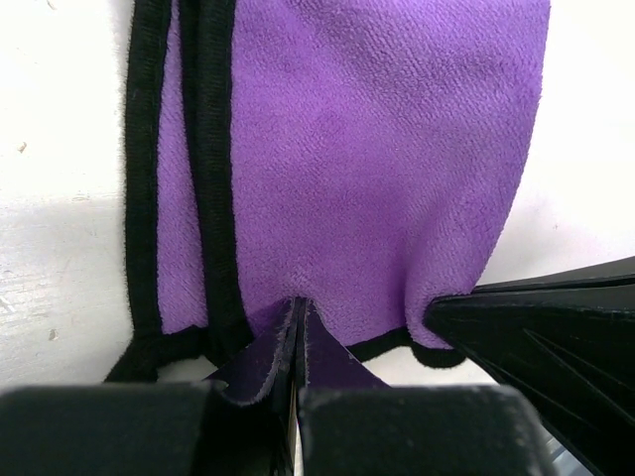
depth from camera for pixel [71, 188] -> 11.5 cm
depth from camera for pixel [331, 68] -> 14.0 cm
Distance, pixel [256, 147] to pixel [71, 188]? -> 5.8 cm
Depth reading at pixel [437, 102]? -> 14.2 cm
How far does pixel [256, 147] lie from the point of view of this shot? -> 13.5 cm
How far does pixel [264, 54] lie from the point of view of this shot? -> 13.2 cm
